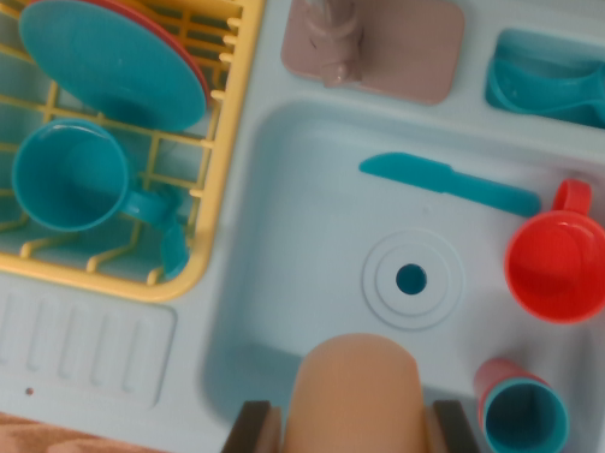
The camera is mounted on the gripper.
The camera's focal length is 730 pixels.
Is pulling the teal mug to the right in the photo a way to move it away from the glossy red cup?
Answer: no
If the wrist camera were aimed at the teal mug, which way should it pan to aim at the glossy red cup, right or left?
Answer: right
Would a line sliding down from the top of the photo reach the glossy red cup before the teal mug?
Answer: no
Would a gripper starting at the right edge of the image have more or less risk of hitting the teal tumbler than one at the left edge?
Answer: more
